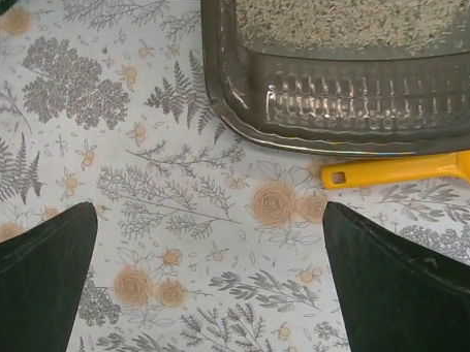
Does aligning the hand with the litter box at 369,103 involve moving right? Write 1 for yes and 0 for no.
1
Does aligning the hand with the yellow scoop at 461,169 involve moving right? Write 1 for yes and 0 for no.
1
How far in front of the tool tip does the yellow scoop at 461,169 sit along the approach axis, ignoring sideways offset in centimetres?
12.5 centimetres
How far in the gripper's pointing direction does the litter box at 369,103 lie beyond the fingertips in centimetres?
14.8 centimetres
